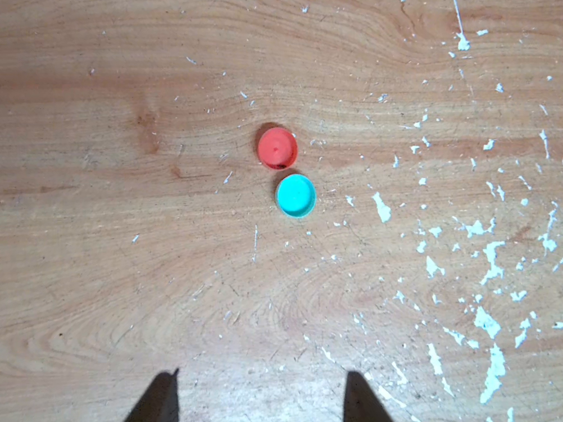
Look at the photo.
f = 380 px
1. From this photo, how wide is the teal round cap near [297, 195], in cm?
2.7 centimetres.
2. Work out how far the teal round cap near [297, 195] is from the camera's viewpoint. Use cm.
24.9 centimetres.
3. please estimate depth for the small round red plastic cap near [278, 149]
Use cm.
25.0 centimetres.
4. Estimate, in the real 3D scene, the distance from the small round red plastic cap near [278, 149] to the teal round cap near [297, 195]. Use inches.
1.2 inches.
